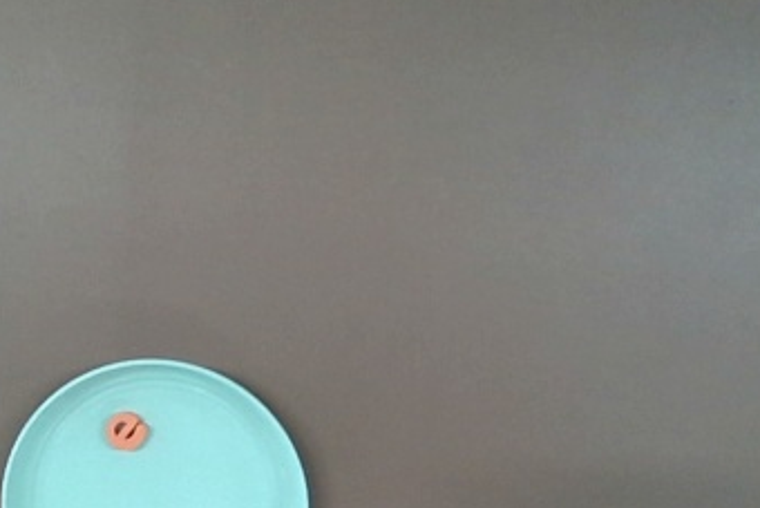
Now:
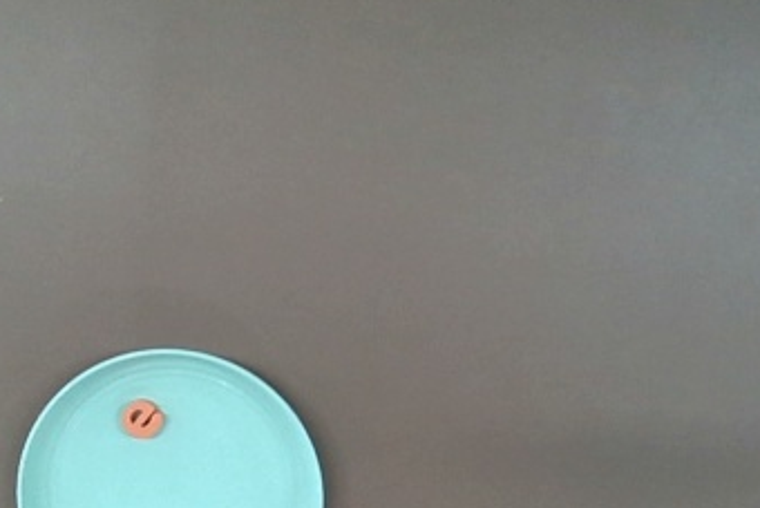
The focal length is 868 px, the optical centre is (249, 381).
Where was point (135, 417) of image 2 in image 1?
[119, 429]
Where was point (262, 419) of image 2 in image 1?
[246, 429]
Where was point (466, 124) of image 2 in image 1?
[441, 132]
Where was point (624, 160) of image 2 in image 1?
[599, 164]
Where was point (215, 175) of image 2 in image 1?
[195, 187]
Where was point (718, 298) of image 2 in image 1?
[697, 299]
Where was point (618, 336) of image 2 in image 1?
[598, 339]
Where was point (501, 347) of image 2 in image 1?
[483, 353]
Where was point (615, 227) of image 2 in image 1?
[592, 230]
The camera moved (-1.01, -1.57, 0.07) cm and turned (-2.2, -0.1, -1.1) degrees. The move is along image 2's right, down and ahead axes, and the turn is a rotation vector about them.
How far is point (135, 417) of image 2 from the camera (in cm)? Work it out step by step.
In image 1: (119, 429)
Lens distortion: small
Corrected for the turn = (119, 429) rotated by (2.2, 0.1, 1.1) degrees = (120, 393)
Parallax in y = 393 - 417 = -24 px
Pixels from centre = 393 - 381 = 12 px
Depth = (focal length * move down - pixels from centre * move ahead) / parallax = (868 * (-1.57) - 12 * 0.07) / (-24) = (-1362.76 - 0.84) / (-24) = -1363.6 / (-24) = 56.8 cm
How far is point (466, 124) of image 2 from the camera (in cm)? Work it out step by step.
In image 1: (441, 132)
Lens distortion: small
Corrected for the turn = (441, 132) rotated by (2.2, 0.1, 1.1) degrees = (450, 99)
Parallax in y = 99 - 124 = -25 px
Pixels from centre = 99 - 381 = -282 px
Depth = (focal length * move down - pixels from centre * move ahead) / parallax = (868 * (-1.57) - (-282) * 0.07) / (-25) = (-1362.76 - (-19.74)) / (-25) = -1343.02 / (-25) = 53.7 cm
